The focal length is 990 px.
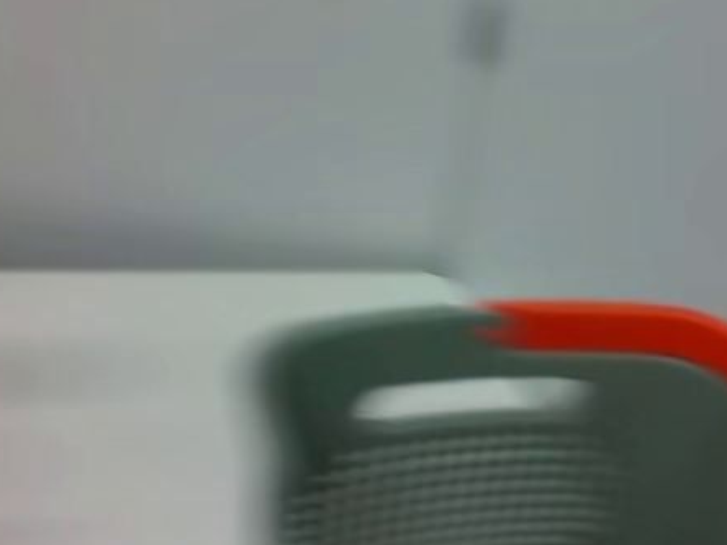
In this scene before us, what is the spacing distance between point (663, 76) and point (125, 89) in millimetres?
367

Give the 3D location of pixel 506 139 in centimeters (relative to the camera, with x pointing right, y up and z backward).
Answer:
(11.1, 10.3, -76.2)

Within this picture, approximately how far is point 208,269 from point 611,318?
16.61 inches

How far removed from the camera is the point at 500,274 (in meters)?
0.817

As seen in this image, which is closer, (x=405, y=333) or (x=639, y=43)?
(x=405, y=333)

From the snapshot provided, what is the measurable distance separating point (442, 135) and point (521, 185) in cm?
7.3

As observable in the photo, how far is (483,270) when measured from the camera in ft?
2.714

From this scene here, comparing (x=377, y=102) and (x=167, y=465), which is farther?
(x=377, y=102)

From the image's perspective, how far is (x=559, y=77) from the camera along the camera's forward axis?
702mm

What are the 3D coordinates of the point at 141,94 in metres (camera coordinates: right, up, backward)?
(-0.155, 0.126, -0.716)

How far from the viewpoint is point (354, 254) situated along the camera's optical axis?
823 mm

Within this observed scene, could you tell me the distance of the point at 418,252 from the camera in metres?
0.831

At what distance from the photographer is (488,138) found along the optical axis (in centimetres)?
77.2

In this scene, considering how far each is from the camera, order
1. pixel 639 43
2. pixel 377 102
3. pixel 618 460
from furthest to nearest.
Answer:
1. pixel 377 102
2. pixel 639 43
3. pixel 618 460

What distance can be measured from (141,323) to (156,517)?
0.589 ft

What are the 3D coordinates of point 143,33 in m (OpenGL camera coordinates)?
(-0.148, 0.162, -0.689)

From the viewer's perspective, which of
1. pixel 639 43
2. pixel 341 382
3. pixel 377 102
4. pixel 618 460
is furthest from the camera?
pixel 377 102

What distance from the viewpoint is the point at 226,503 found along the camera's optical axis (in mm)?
571

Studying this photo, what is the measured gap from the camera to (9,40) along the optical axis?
0.679 metres

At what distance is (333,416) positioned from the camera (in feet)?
1.425

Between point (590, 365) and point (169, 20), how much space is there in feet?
1.272

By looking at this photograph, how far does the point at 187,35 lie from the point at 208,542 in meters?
0.345
